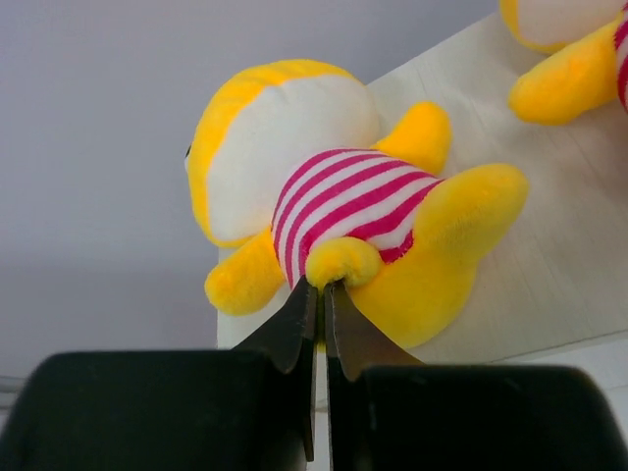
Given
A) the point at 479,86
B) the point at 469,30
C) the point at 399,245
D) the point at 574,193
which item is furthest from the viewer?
the point at 469,30

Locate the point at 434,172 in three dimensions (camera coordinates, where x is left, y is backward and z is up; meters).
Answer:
(-0.055, -0.183, 0.031)

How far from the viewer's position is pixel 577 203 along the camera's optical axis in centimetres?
16.7

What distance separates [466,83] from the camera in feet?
0.736

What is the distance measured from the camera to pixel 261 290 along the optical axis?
6.44 inches

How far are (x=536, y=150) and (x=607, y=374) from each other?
296 mm

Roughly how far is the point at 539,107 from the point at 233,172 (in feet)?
0.430

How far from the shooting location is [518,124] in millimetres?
197

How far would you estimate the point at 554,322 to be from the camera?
0.503 ft

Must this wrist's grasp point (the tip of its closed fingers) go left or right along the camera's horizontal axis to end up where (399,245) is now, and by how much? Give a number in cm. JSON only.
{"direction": "right", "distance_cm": 2.8}

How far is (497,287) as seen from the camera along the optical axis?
0.559ft

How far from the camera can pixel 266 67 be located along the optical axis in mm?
191

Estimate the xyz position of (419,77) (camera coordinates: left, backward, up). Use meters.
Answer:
(-0.065, -0.246, 0.103)

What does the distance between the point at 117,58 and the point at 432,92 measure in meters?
0.230

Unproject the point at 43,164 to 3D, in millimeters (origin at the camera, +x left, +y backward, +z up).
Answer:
(226, -310, 59)

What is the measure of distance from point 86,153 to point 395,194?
0.949 ft

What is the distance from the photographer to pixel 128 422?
31 mm

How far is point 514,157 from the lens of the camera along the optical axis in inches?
7.49

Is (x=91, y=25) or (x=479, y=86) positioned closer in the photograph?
(x=479, y=86)

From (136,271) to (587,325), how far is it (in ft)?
1.364

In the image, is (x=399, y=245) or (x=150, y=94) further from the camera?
(x=150, y=94)

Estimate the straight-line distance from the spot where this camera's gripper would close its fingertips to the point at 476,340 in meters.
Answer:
0.074

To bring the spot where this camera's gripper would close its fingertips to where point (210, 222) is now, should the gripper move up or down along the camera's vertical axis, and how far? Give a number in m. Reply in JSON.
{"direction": "up", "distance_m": 0.026}

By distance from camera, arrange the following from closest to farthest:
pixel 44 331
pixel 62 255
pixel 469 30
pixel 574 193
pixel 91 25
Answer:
pixel 574 193 < pixel 469 30 < pixel 91 25 < pixel 62 255 < pixel 44 331

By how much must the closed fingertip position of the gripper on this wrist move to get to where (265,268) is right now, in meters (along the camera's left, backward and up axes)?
(0.024, -0.016, 0.005)

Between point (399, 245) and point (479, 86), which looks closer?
point (399, 245)

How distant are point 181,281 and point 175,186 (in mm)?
140
